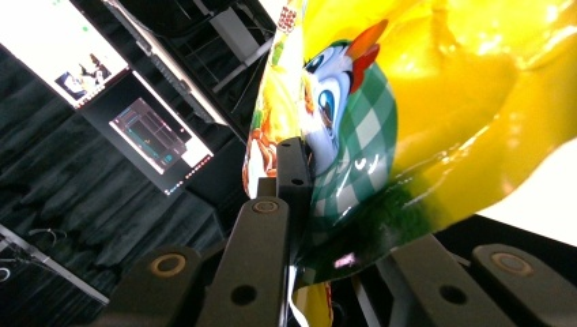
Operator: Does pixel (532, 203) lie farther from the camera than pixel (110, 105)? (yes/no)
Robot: No
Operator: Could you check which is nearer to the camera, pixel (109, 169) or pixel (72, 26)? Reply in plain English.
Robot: Pixel (72, 26), I think.
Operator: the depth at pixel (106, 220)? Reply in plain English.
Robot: Close to 1.96 metres.
